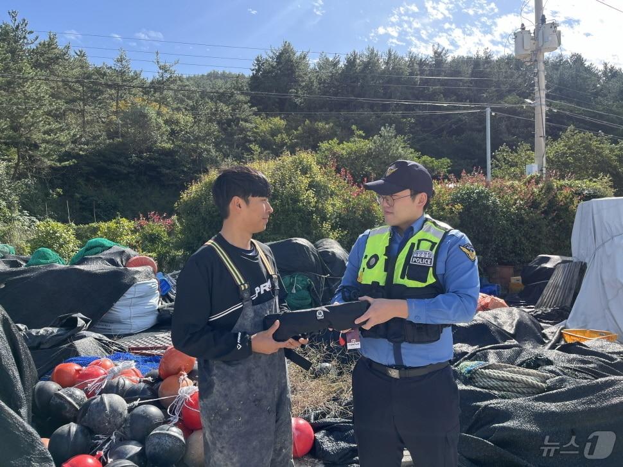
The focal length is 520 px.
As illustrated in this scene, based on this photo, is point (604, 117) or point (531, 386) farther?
point (604, 117)

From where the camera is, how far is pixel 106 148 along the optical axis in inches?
1261

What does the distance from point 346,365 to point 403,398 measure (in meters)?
2.82

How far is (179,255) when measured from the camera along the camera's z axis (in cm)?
1056

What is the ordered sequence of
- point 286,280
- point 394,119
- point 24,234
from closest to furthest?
point 286,280, point 24,234, point 394,119

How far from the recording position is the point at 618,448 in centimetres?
355

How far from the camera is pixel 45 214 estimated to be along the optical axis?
26328 millimetres

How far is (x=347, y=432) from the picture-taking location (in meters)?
4.17

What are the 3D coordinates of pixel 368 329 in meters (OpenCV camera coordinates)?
(0.28, 0.46, 2.49)

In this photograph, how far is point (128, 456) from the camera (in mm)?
3438

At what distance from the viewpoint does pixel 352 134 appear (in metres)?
38.2

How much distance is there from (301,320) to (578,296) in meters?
6.85

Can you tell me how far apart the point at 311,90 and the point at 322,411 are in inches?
1527

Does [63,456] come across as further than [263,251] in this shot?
Yes

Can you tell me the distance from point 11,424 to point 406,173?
7.31ft

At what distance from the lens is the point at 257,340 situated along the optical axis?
7.19ft

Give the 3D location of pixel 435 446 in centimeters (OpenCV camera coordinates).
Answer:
(56, 96, 234)

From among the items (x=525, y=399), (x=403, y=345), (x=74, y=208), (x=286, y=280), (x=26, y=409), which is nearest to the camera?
(x=403, y=345)

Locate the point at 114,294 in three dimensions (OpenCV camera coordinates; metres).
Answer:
(-2.54, 0.78, 6.69)

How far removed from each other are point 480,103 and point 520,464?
45.4 meters

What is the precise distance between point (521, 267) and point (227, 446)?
1062cm

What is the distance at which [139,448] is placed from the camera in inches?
138

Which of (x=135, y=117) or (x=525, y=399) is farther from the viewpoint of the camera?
(x=135, y=117)
